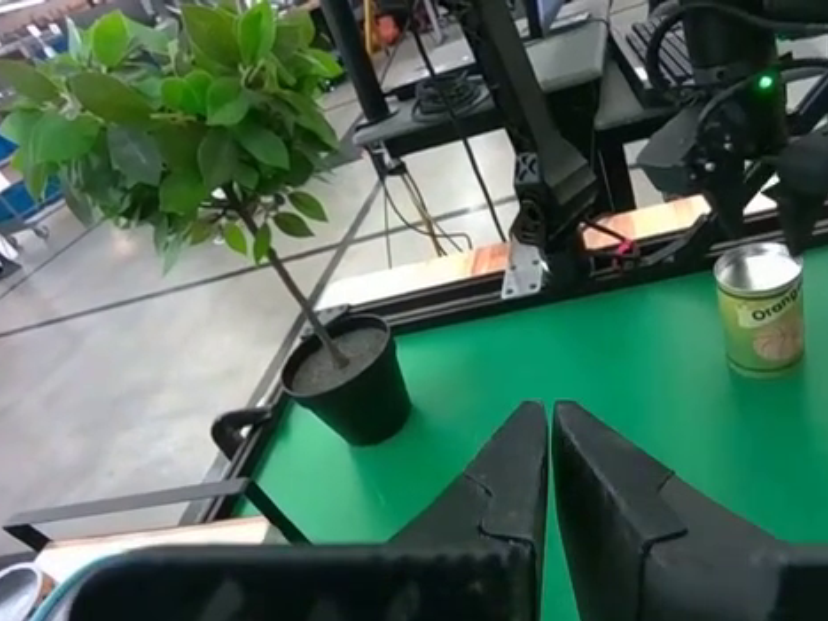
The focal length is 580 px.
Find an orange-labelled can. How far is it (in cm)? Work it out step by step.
Position in the image: (757, 309)
Endpoints: (757, 243), (761, 373)
Size in the image = √((761 - 757)² + (373 - 243)²) = 130 px
Actual size ≈ 11.5 cm
Depth = focal length × actual size / size in the image = 580 × 11.5 / 130 = 51.3 cm
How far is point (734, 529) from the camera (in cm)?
6.0
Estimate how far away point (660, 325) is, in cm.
62.4
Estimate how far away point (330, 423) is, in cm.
59.3
